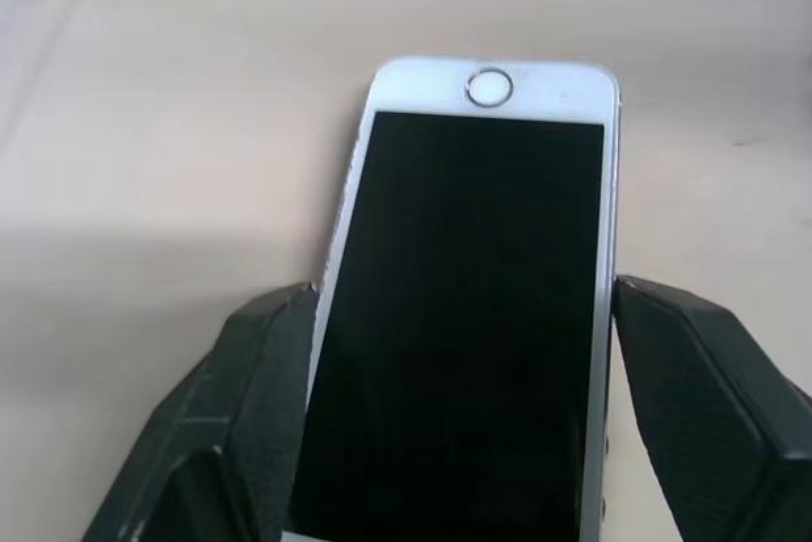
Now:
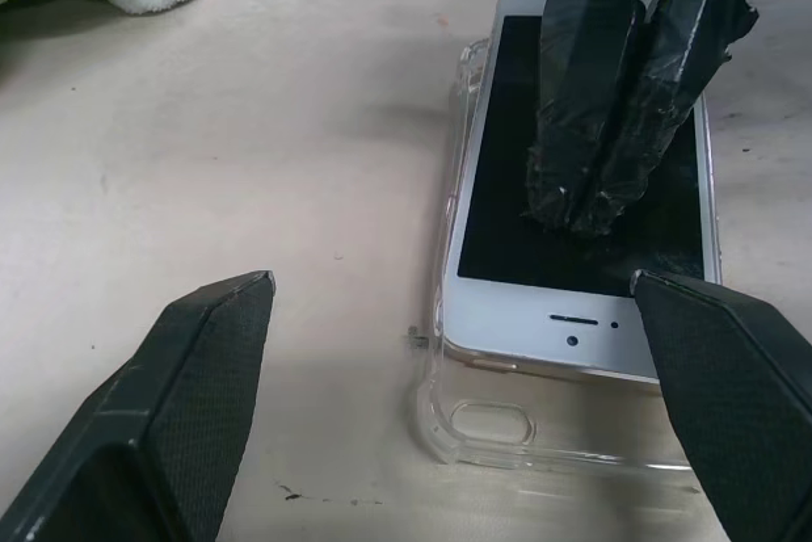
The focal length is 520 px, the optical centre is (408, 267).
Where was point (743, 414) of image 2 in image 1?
on the gripper
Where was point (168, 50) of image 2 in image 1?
out of view
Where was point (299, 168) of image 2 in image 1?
out of view
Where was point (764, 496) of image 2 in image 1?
on the gripper
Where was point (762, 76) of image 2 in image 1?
out of view
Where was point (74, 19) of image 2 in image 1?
out of view
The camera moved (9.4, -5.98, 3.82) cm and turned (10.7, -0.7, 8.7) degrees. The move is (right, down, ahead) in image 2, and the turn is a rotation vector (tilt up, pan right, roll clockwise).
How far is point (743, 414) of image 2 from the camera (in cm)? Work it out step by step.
Same point in image 1: it moves with the camera, so can't triangulate
Depth ≈ 6.7 cm
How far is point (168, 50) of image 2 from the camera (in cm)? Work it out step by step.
Same point in image 1: out of view, so can't triangulate
Depth ≈ 18.0 cm
